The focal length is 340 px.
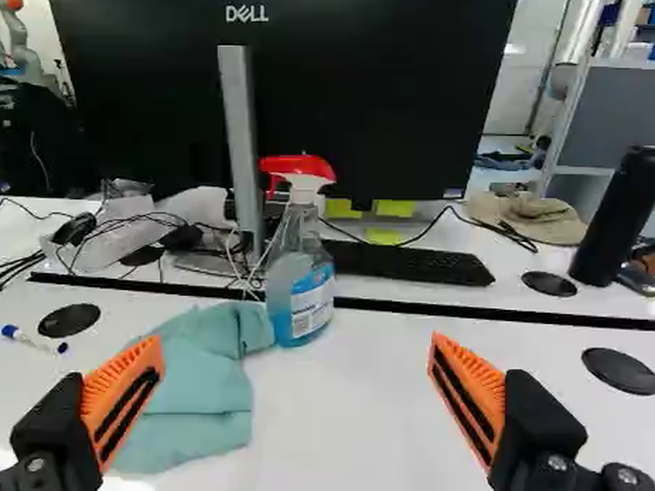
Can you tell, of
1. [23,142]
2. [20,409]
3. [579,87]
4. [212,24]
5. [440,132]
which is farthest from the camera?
[23,142]

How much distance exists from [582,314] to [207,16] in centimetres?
78.7

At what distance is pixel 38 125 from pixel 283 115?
11.093 ft

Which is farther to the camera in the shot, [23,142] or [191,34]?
[23,142]

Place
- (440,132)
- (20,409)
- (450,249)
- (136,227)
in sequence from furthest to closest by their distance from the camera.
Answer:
(450,249), (136,227), (440,132), (20,409)

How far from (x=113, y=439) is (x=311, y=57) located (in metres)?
0.587

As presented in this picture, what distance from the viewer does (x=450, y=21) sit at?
21.94 inches

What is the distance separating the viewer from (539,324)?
23.06 inches

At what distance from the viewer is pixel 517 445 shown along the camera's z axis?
0.373 feet

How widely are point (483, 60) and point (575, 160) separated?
5.813 ft

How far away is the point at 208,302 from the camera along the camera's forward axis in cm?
57.5

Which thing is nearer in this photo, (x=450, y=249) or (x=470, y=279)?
(x=470, y=279)

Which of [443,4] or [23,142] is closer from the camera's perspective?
[443,4]

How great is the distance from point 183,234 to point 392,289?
0.466 metres

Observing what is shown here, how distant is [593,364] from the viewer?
500mm

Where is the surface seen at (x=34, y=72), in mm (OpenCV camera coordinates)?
(-2792, -1656, 3019)

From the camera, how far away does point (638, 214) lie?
638 millimetres

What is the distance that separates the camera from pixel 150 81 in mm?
584

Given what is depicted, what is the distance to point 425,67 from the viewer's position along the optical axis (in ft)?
1.907

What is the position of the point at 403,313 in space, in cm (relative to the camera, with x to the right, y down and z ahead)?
(13.5, 12.3, 61.5)

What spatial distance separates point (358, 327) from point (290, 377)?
0.152 m

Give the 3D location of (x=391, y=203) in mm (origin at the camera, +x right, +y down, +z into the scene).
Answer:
(133, -89, 747)

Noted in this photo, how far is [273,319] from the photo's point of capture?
476mm
